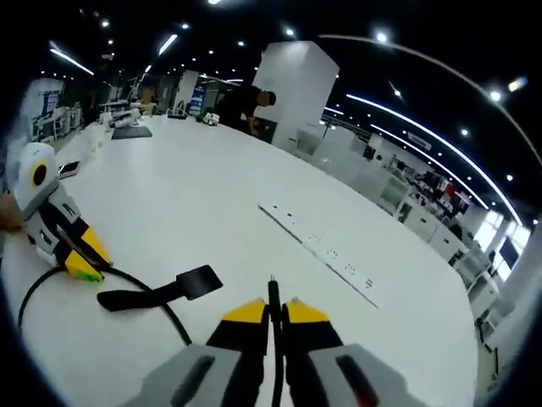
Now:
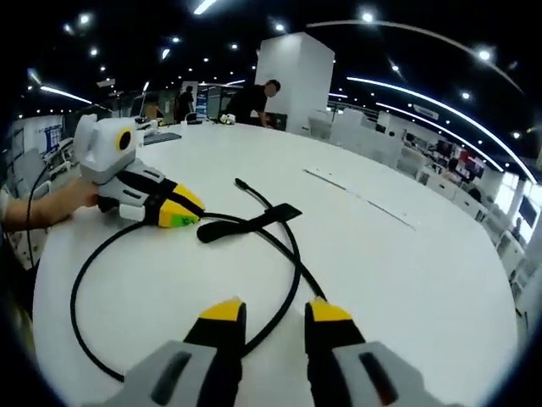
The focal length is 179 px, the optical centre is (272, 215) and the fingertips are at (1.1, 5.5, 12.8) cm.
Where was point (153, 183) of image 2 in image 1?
[67, 223]
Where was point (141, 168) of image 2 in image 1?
[62, 200]
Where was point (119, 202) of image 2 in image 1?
[36, 243]
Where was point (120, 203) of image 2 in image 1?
[37, 245]
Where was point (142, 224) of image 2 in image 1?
[60, 269]
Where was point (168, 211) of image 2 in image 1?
[72, 265]
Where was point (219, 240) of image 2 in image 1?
[119, 312]
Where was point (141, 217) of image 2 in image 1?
[54, 264]
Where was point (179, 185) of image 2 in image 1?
[90, 228]
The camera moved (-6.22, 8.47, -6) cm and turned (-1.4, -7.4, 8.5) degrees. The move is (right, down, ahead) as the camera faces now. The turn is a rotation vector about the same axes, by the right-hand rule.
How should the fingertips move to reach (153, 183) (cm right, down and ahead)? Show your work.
Same point in image 1: (67, 223)
Lens distortion: too large to triangulate
Depth by eye ≈ 18.9 cm
Right of the camera ≈ -15.2 cm
Down from the camera ≈ -4.1 cm
Offset = (right, down, depth) - fingertips = (-15.2, -4.1, 18.9) - (1.1, 5.5, 12.8) = (-16.3, -9.6, 6.1) cm
Between the fingers? no
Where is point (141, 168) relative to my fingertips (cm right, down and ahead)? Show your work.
Same point in image 1: (62, 200)
Lens distortion: too large to triangulate
Depth by eye ≈ 19.1 cm
Right of the camera ≈ -18.0 cm
Down from the camera ≈ -6.5 cm
Offset = (right, down, depth) - fingertips = (-18.0, -6.5, 19.1) - (1.1, 5.5, 12.8) = (-19.1, -12.0, 6.3) cm
Between the fingers? no
